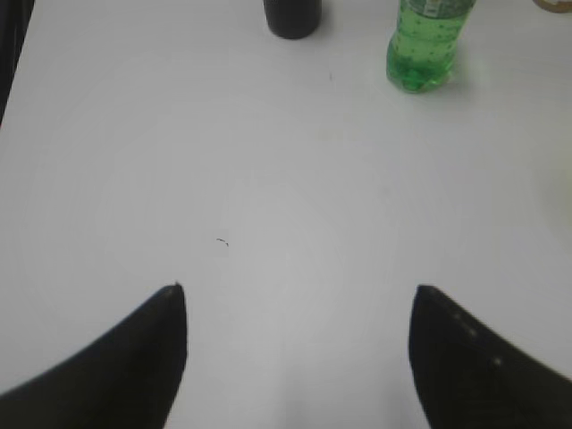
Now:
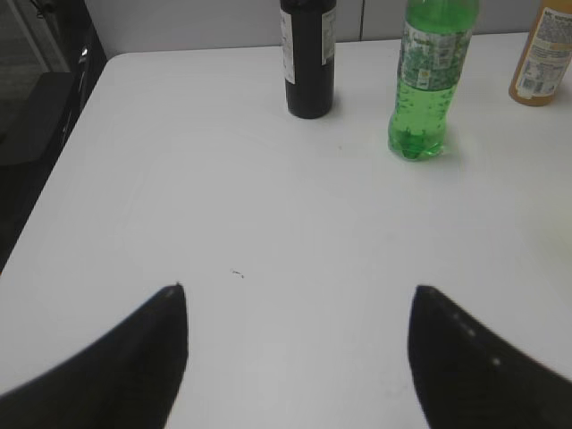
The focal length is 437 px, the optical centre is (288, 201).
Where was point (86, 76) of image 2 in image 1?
out of view
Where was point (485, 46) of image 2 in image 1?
out of view
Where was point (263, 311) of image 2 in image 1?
[250, 284]
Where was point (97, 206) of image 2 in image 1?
[61, 165]
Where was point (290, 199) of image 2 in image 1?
[276, 148]
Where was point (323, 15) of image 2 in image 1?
out of view
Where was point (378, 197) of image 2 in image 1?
[373, 143]
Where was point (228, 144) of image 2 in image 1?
[201, 77]
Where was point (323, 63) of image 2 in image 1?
out of view
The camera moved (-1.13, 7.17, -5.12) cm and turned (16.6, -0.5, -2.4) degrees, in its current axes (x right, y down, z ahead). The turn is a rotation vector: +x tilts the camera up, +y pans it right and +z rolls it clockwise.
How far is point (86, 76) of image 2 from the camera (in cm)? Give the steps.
In image 1: out of view, so can't triangulate
Depth ~ 65.3 cm
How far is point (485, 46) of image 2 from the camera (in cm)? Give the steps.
In image 1: out of view, so can't triangulate
Depth ~ 64.4 cm
